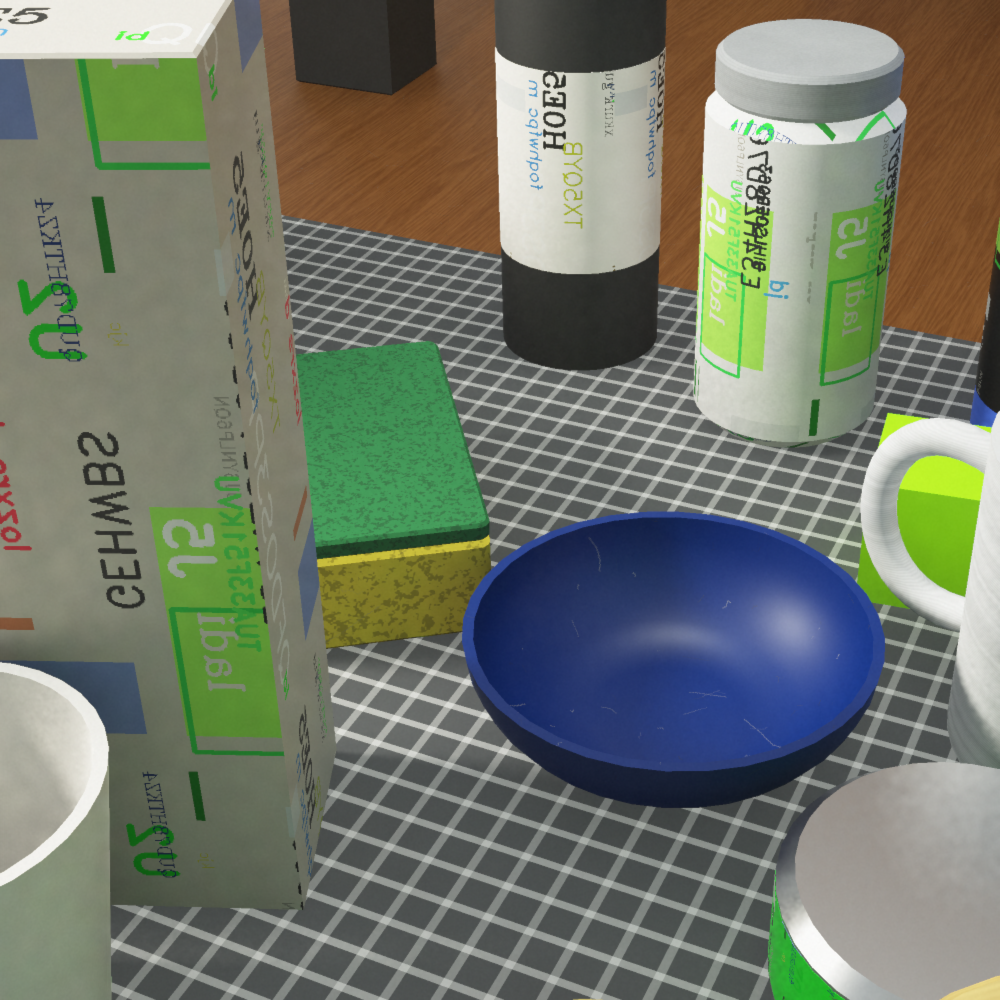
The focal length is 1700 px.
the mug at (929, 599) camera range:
47.3 centimetres
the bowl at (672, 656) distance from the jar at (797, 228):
14.7 centimetres
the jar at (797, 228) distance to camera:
53.8 centimetres
